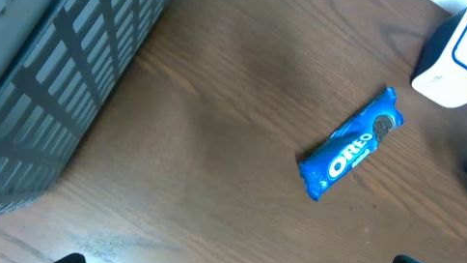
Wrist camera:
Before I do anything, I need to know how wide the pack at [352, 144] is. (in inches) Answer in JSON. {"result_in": 2.2}
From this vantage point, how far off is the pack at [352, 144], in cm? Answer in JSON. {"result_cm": 41.1}
